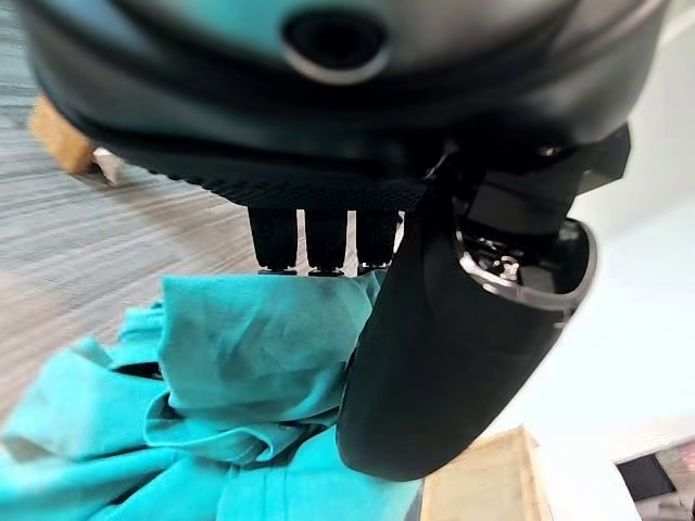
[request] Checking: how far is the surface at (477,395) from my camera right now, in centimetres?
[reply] 6.7 centimetres
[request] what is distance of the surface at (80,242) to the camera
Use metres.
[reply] 0.702 metres
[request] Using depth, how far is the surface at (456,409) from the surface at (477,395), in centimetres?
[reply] 0.7 centimetres
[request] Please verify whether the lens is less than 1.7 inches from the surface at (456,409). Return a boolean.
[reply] False
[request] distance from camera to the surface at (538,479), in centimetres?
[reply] 74.2 centimetres
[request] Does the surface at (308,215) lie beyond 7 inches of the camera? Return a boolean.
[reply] False
